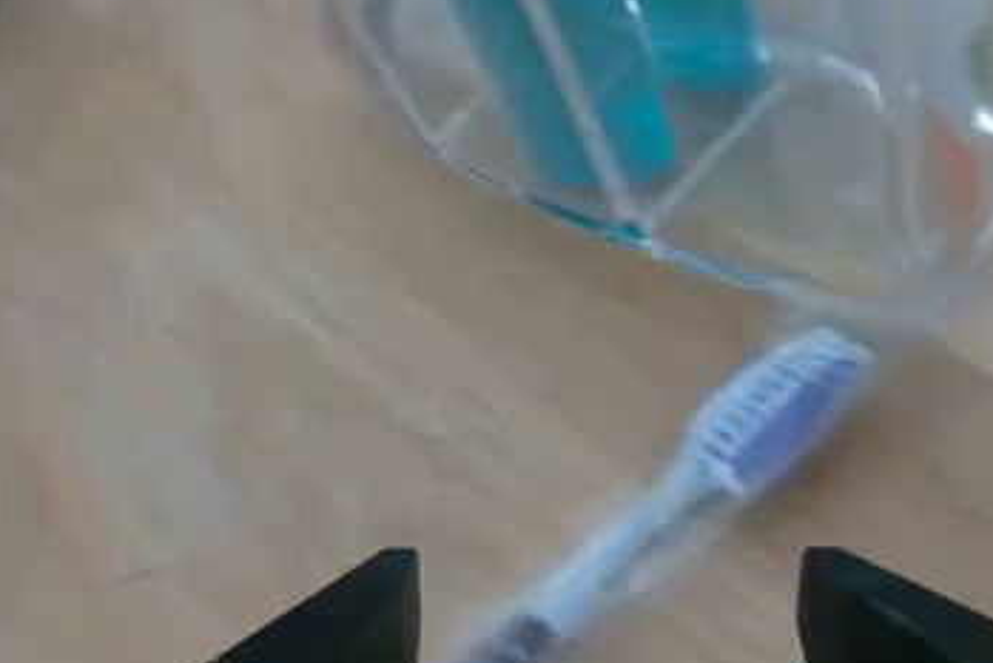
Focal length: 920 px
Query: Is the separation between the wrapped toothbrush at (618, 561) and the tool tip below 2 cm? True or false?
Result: False.
